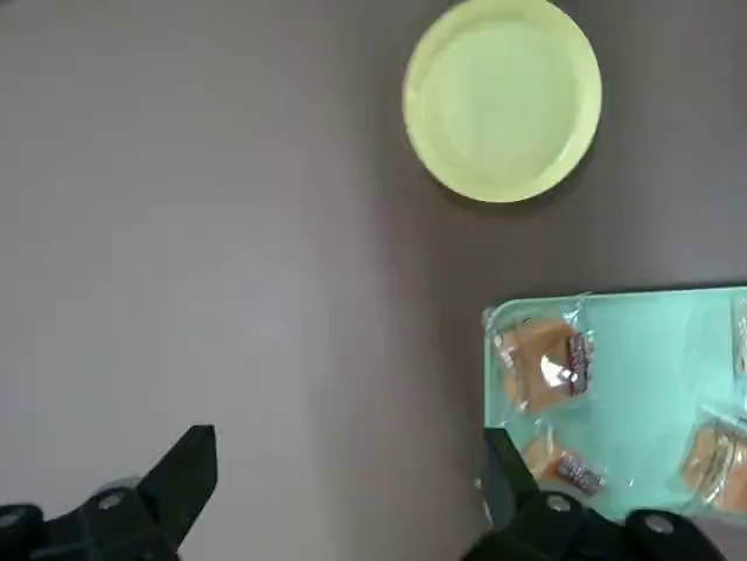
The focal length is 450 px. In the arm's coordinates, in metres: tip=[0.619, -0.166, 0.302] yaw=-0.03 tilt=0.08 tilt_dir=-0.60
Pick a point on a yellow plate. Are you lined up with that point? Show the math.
Yellow plate: pixel (502, 96)
Where the gripper would land: (353, 286)
Gap right in the picture ≈ 0.145 m
Gap up in the picture ≈ 0.182 m
Picture right, in the arm's axes = (cos(yaw), sin(yaw)) = (cos(-0.03), sin(-0.03)) = (1.000, -0.030)
Picture up, in the arm's axes = (-sin(yaw), cos(yaw)) = (0.030, 1.000)
Move = gap right · picture right + gap up · picture up = 0.145 · (1.000, -0.030) + 0.182 · (0.030, 1.000) = (0.150, 0.178) m
Target = tip + move = (0.619, -0.166) + (0.150, 0.178) = (0.769, 0.012) m
Distance to move = √(0.150² + 0.178²) = 0.233 m
Lined up (within 0.02 m)? 0.233 ≥ 0.02, so no
